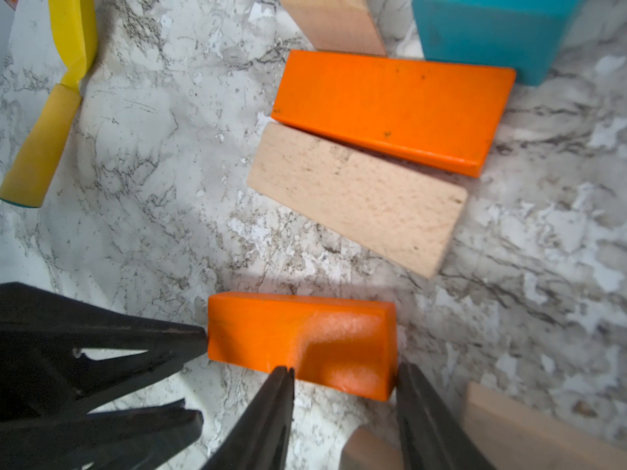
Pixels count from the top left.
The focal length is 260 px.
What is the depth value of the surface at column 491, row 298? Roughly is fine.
The depth at the surface at column 491, row 298 is 8 cm.
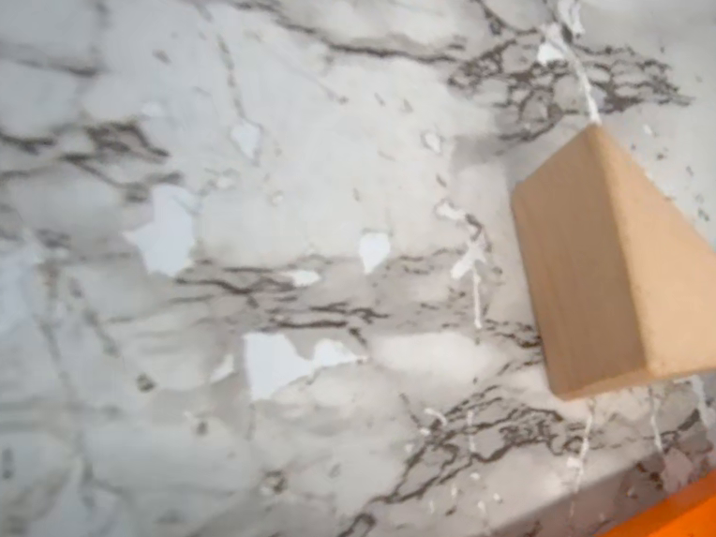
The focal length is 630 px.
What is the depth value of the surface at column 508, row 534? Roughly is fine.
The depth at the surface at column 508, row 534 is 11 cm.
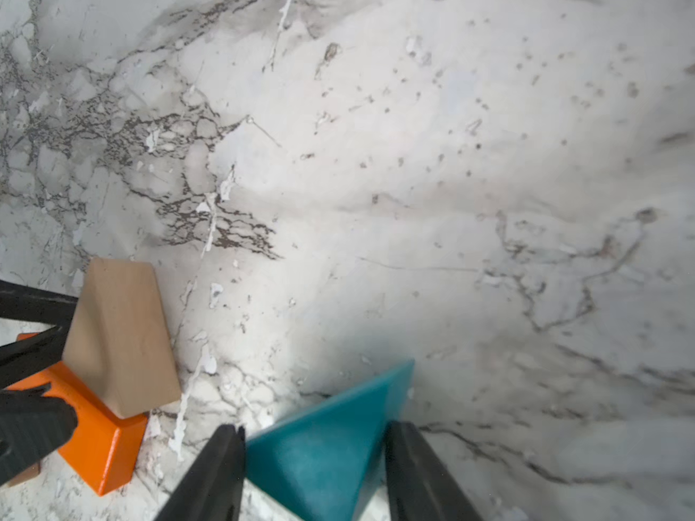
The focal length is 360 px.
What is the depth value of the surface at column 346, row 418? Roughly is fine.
The depth at the surface at column 346, row 418 is 9 cm.
